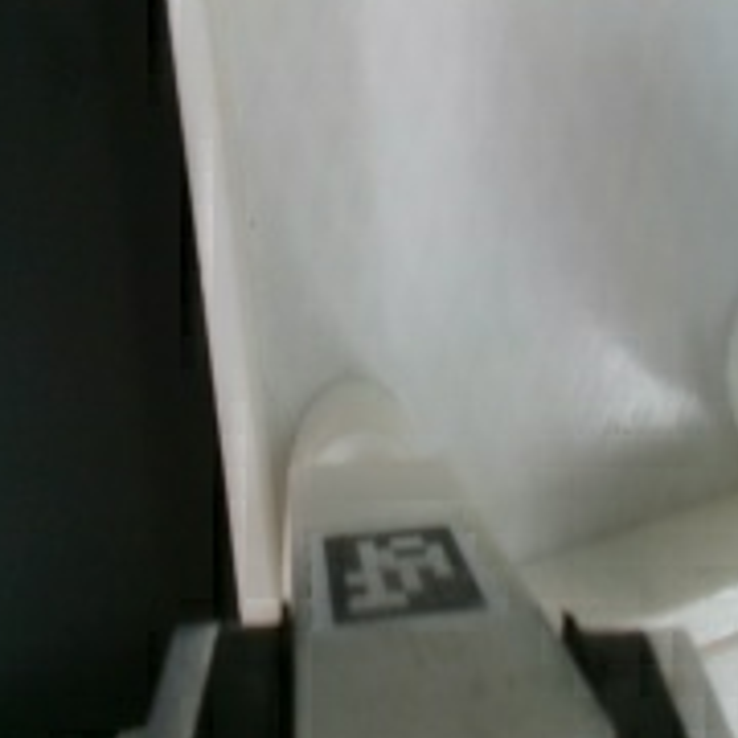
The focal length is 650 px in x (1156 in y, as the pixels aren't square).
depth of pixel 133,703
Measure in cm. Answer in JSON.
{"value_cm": 16.3}
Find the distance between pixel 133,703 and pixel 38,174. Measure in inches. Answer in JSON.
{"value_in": 2.9}
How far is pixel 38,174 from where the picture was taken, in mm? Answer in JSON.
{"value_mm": 144}
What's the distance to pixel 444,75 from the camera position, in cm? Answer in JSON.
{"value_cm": 15.2}
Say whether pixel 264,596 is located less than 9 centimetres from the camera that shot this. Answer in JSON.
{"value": false}
